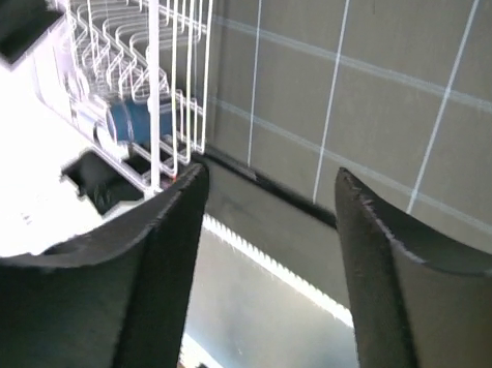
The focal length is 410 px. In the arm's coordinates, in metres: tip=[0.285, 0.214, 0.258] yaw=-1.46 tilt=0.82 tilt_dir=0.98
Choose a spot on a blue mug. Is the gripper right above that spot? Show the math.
Blue mug: at (126, 118)
Going straight down, the gripper lands at: (466, 62)
Gap right in the picture ≈ -0.370 m
Gap up in the picture ≈ -0.115 m
Picture right, in the arm's axes = (cos(yaw), sin(yaw)) = (cos(-1.46), sin(-1.46)) = (0.111, -0.994)
Picture up, in the arm's axes = (-sin(yaw), cos(yaw)) = (0.994, 0.111)
Move = gap right * picture right + gap up * picture up = -0.370 * (0.111, -0.994) + (-0.115) * (0.994, 0.111) = (-0.155, 0.355) m
New position = tip + move = (0.285, 0.214) + (-0.155, 0.355) = (0.130, 0.569) m
Length of the move = sqrt((-0.155)^2 + 0.355^2) = 0.387 m
Lined up (within 0.02 m)? 0.387 >= 0.02, so no
